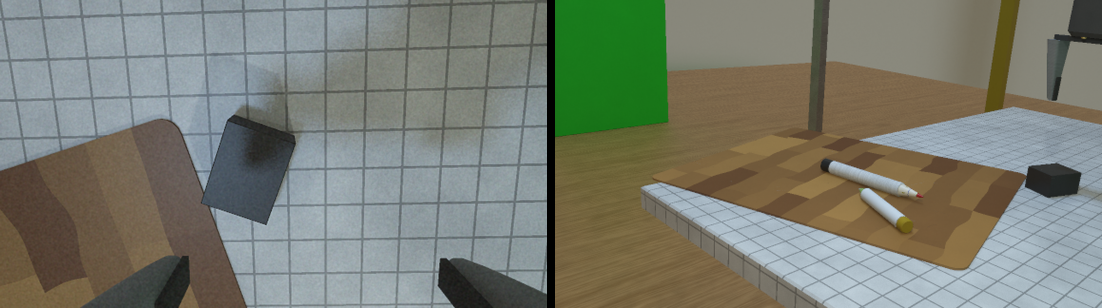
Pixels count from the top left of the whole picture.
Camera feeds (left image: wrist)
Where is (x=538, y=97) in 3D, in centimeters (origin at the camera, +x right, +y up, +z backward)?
(15.4, 3.2, -22.2)

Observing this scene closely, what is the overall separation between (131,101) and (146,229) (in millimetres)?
81

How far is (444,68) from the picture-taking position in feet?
0.721

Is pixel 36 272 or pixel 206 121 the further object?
pixel 36 272

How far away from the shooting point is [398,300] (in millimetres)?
251

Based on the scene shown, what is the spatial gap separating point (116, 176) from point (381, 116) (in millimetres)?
165

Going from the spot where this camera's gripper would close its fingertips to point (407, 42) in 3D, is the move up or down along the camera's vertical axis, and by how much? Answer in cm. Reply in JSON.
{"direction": "up", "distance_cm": 10.1}

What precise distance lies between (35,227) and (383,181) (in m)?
0.222

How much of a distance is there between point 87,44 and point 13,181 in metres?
0.097

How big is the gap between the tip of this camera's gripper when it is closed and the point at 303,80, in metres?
0.128

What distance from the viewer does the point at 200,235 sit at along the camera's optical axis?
24.2 centimetres

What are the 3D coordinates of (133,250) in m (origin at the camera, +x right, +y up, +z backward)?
(-0.090, -0.062, -0.245)

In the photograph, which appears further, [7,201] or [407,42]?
[7,201]

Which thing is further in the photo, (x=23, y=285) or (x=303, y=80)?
(x=23, y=285)

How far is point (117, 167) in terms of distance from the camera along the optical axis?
0.234 metres

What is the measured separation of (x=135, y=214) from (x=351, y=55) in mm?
163

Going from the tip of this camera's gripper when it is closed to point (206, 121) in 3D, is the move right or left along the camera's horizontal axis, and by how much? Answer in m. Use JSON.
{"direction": "left", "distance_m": 0.053}

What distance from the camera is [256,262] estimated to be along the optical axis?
0.812ft

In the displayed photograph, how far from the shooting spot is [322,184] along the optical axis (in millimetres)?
236

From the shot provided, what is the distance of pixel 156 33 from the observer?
220mm

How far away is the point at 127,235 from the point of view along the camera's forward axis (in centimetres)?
24.3

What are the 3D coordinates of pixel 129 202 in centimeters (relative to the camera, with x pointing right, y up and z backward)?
(-9.0, -3.0, -23.9)

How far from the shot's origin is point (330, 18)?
0.707 feet

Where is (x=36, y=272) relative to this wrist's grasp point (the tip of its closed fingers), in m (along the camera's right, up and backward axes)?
(-0.168, -0.040, -0.126)

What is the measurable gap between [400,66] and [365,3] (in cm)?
4.0
